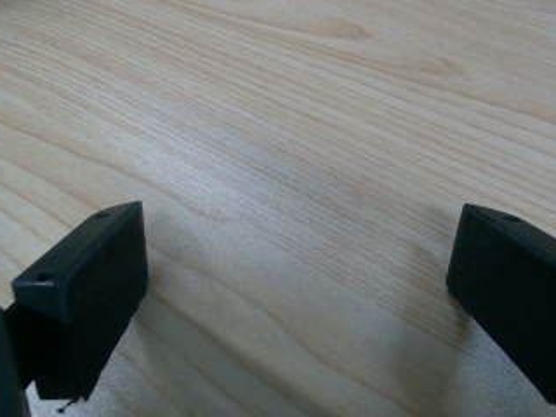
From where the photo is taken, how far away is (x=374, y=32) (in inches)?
5.86

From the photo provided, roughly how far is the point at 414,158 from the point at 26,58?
145 mm

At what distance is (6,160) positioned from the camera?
0.381ft

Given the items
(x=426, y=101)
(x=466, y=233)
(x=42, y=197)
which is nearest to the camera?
(x=466, y=233)

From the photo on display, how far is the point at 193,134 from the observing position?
0.12 meters

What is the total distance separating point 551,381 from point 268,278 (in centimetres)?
6.2

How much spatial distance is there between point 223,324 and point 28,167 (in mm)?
80

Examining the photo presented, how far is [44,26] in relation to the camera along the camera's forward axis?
14.6 centimetres

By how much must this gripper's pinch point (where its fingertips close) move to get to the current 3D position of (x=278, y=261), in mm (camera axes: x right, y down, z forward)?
(-3, 8, -9)

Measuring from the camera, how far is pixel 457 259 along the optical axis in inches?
3.44

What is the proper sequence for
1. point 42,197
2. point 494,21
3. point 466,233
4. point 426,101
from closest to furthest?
point 466,233
point 42,197
point 426,101
point 494,21

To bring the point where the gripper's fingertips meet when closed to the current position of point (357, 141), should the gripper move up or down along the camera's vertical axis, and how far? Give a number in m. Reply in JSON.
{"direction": "up", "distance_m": 0.028}

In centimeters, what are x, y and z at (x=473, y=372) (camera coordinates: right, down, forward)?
(4.7, 4.0, 9.3)

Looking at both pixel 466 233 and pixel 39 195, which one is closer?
pixel 466 233

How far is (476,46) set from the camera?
147 mm

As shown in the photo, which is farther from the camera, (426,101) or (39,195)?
(426,101)

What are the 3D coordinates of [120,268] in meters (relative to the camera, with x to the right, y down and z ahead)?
(-0.032, 0.012, 0.074)

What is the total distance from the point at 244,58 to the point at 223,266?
0.267 feet

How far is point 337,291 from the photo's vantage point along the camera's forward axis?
0.10 metres

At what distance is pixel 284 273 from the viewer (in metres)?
0.10

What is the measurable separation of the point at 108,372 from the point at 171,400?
1.7cm

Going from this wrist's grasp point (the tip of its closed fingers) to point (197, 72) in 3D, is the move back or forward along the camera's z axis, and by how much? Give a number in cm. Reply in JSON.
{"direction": "forward", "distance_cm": 2.4}

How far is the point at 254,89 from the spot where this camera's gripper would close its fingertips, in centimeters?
5.4

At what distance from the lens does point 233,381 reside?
0.09 m

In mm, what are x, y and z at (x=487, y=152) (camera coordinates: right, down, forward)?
(67, -18, 123)
